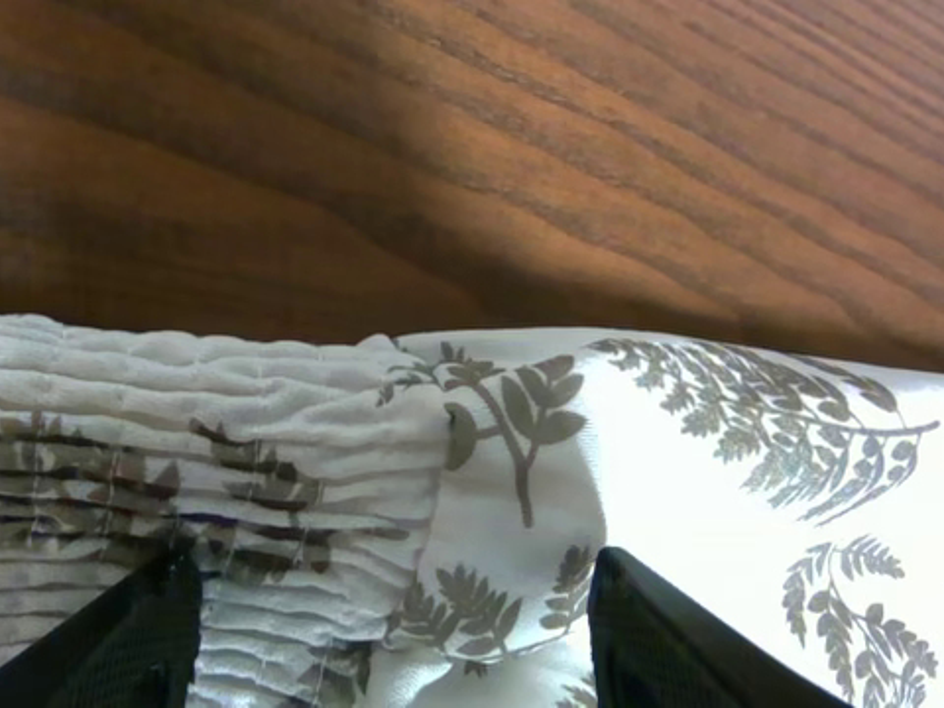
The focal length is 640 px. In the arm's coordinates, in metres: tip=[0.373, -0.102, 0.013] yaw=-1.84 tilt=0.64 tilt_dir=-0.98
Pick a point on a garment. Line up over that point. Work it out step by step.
Garment: at (402, 480)
Spot straight below the gripper: (373, 578)
Gap right in the image ≈ 0.003 m
Gap up in the image ≈ 0.014 m
Image right, in the arm's axes = (cos(yaw), sin(yaw)) = (cos(-1.84), sin(-1.84)) = (-0.266, -0.964)
Image up, in the arm's axes = (-sin(yaw), cos(yaw)) = (0.964, -0.266)
Move = gap right × image right + gap up × image up = 0.003 × (-0.266, -0.964) + 0.014 × (0.964, -0.266) = (0.013, -0.007) m
Goal = tip + move = (0.373, -0.102) + (0.013, -0.007) = (0.386, -0.109) m
Distance to move = √(0.013² + (-0.007)²) = 0.015 m
Already lined up (within 0.02 m)? 0.015 < 0.02, so yes
